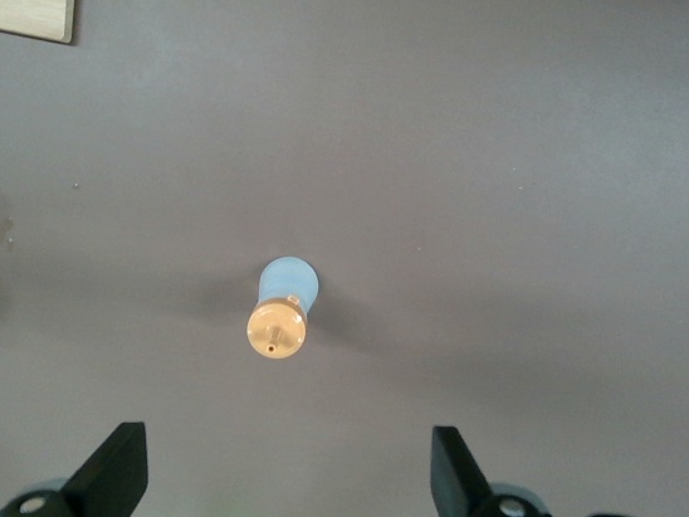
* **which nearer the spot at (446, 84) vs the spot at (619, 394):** The spot at (446, 84).
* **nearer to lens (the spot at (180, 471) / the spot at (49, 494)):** The spot at (49, 494).
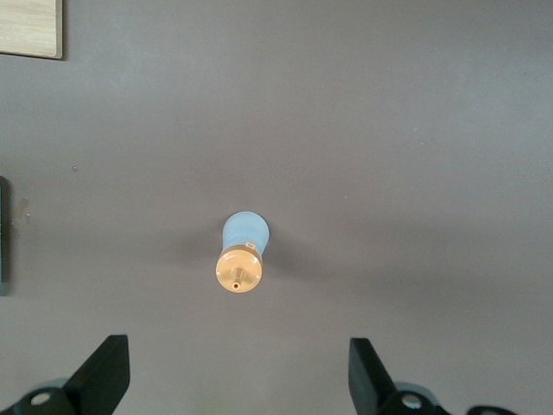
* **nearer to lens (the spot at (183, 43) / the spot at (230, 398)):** The spot at (183, 43).
